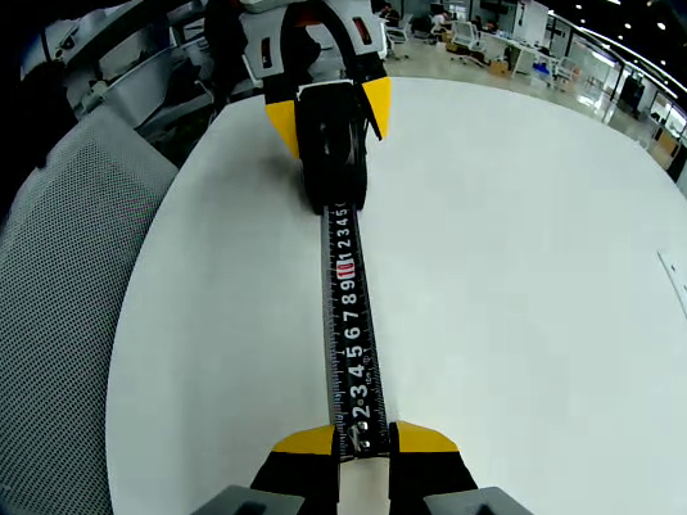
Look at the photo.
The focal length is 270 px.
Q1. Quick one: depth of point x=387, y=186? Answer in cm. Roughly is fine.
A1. That's 22 cm.

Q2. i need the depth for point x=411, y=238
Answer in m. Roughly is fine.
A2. The camera is 0.19 m from point x=411, y=238.

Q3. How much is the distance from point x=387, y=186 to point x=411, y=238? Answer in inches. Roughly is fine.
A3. About 2 in.

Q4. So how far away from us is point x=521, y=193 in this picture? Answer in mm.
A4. Roughly 207 mm.

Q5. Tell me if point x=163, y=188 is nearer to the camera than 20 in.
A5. yes

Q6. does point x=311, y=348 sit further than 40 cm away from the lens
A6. no

